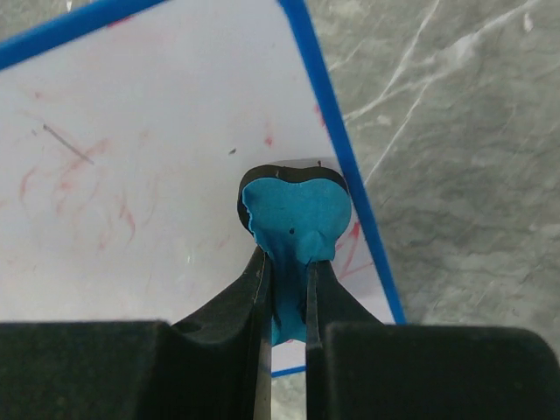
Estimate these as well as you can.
whats closer to the camera the blue eraser located at 296,210 or the surface at 469,45
Answer in JSON. -> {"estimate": "blue eraser located at 296,210"}
From where the camera is, is the surface at 527,286 the more distant one compared to the surface at 148,177? Answer in JSON. -> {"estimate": true}
Which is more close to camera, the surface at 330,310 or the surface at 64,59? Answer in JSON. -> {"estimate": "surface at 330,310"}
Can you tell me which is farther away, the surface at 528,139 or the surface at 118,61? Answer in JSON. -> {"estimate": "surface at 528,139"}
How far is it from the surface at 528,139 over to the blue eraser located at 296,210? (Unit: cm) Answer in JSON. -> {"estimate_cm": 13.6}
Estimate how far the surface at 527,286 lies from the surface at 118,61 in the physical scene. (Unit: cm) Answer in JSON. -> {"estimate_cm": 20.0}
Find the distance between the surface at 330,310 and the surface at 148,177. (Unit: cm) Answer in JSON. -> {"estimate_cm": 8.2}
If you measured straight from the surface at 469,45 to the surface at 64,59 with a ruler, what would you get? (Unit: cm) Answer in JSON. -> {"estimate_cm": 18.6}
